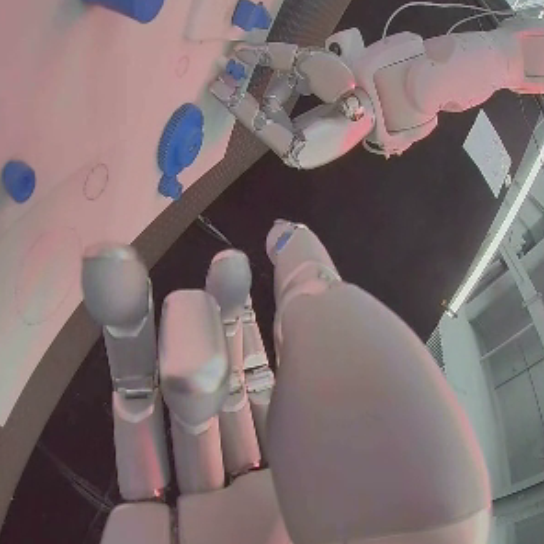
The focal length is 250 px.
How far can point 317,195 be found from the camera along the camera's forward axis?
40.13 inches

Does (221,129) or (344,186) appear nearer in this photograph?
(221,129)

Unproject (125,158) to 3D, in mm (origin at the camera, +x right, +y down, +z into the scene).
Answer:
(-120, -77, 183)

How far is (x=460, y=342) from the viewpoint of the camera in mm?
1952

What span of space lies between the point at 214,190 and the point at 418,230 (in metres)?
0.91

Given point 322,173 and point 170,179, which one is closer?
point 170,179

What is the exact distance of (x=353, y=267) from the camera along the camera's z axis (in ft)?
3.50

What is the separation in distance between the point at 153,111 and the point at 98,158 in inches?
2.30

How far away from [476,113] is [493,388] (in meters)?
2.35

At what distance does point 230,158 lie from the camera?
18.32 inches

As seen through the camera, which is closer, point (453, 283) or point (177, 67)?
point (177, 67)

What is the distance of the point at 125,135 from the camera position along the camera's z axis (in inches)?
6.64

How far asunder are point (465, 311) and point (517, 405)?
116.2cm

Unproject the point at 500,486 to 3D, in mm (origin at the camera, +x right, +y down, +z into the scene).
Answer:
(1881, 1375, 1141)

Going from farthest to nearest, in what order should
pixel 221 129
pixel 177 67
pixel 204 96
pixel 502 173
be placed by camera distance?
pixel 502 173 > pixel 221 129 > pixel 204 96 > pixel 177 67

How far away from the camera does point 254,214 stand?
1000mm

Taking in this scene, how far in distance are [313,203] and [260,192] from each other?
224mm

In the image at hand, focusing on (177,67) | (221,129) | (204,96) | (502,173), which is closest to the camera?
(177,67)

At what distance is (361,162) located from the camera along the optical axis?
95.5 centimetres

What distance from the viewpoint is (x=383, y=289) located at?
1.07m

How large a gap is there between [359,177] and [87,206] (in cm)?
98.8

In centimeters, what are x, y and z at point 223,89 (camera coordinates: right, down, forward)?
(-5.6, -16.0, 24.7)

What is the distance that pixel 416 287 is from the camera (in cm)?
104.2
